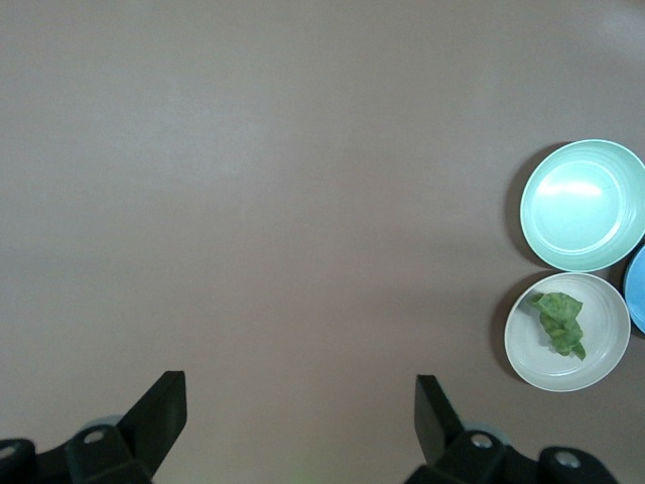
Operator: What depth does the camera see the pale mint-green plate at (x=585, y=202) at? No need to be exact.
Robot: 60 cm
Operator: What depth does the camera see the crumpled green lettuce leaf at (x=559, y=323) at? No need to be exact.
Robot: 60 cm
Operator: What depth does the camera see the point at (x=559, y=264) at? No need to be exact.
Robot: 60 cm
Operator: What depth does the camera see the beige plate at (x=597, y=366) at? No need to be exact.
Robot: 63 cm
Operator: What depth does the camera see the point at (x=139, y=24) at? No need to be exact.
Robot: 57 cm
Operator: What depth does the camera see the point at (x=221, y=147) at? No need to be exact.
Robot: 59 cm
